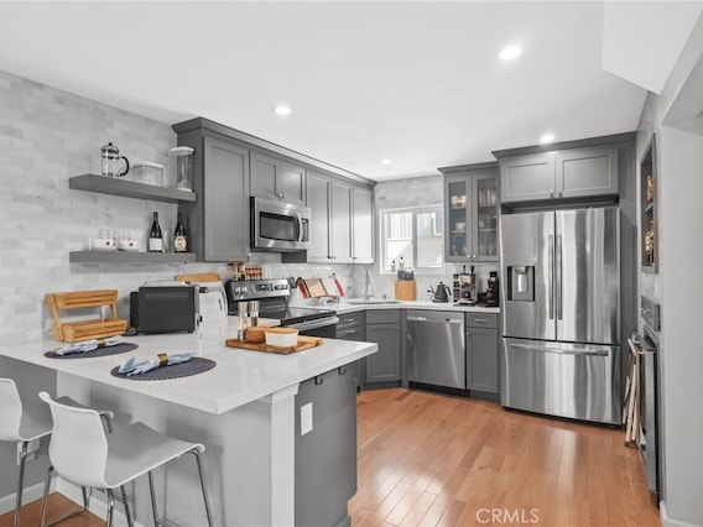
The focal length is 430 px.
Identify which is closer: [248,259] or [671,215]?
[671,215]

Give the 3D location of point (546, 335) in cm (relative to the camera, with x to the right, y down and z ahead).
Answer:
(169, 63, 378)

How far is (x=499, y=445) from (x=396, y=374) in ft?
5.08

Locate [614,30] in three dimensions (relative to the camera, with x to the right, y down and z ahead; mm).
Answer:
(1177, -1047, 1958)

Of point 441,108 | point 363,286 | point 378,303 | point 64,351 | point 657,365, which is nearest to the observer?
point 64,351

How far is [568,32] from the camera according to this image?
2.05 m

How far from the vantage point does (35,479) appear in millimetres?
2473

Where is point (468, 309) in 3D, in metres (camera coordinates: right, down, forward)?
(1.15, 0.46, 4.24)

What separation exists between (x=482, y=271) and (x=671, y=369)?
8.68ft

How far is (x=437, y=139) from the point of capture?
3.71 m

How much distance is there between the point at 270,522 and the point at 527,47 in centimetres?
245

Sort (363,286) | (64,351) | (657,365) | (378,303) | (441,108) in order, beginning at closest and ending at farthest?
(64,351)
(657,365)
(441,108)
(378,303)
(363,286)

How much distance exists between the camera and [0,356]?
7.56 ft

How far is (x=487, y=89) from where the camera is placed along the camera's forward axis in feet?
8.81

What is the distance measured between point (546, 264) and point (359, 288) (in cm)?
245

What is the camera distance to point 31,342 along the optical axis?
236 cm

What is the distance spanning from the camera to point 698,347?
2.16m

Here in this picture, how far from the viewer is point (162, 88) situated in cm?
259

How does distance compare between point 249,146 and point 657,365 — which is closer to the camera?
point 657,365

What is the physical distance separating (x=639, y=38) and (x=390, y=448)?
9.11ft

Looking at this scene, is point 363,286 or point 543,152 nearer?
point 543,152

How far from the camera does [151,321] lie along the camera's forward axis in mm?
2600

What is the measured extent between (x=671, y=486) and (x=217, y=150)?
137 inches
